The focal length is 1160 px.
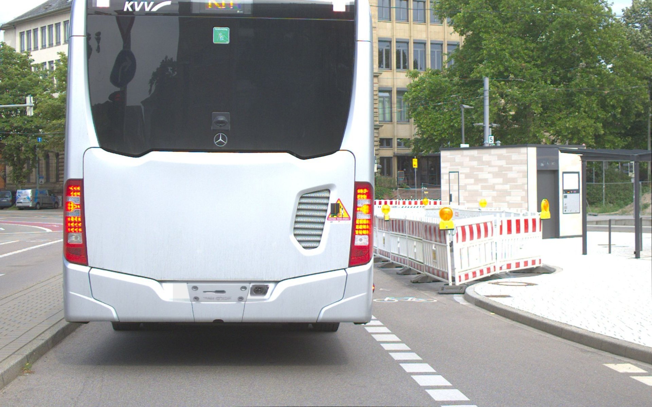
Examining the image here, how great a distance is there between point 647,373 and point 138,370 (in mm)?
4252

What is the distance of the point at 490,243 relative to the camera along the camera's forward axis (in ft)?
61.3

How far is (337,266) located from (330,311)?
354 millimetres

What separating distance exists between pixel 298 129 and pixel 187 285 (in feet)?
4.93

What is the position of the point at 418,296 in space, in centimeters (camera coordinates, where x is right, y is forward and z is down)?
(140, 1714, 142)

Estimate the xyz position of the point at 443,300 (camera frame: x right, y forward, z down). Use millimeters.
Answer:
(1690, 16467, 1418)

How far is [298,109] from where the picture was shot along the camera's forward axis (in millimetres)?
9170

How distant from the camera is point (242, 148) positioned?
29.9ft

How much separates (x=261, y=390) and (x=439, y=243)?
10672mm

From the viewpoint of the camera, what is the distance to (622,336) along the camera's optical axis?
11518mm

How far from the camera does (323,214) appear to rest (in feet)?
30.4

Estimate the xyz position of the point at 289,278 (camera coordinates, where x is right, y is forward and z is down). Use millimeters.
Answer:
(-269, 9165, 620)

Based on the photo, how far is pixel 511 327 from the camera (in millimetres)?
13228

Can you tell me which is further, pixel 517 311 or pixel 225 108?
pixel 517 311

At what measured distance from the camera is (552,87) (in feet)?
261

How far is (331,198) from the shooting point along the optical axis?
923cm

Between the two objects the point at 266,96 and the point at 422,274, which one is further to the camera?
the point at 422,274

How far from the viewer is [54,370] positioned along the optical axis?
950 cm

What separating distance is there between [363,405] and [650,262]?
17851 millimetres

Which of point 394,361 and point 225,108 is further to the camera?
point 394,361

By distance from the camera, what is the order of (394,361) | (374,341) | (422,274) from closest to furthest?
(394,361)
(374,341)
(422,274)

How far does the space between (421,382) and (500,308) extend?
5916 millimetres

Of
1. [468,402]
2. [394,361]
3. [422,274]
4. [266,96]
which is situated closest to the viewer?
[468,402]
